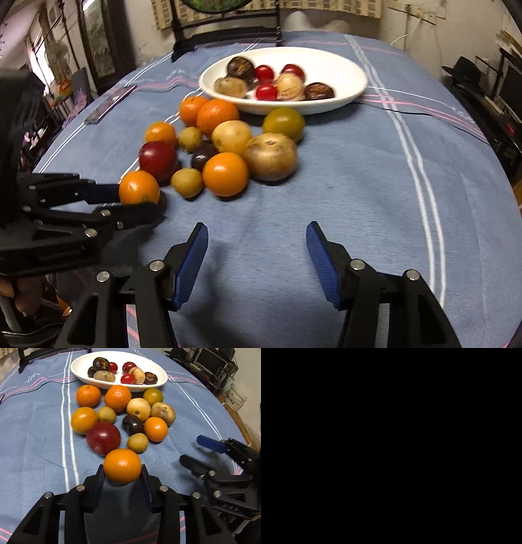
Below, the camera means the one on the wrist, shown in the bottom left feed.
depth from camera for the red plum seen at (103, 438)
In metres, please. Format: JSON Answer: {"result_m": 0.118}
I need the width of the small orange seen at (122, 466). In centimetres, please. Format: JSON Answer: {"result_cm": 3.7}
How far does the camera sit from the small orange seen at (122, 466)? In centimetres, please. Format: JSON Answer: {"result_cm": 9.9}
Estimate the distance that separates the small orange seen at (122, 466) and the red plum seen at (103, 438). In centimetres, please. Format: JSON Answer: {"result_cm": 3.7}
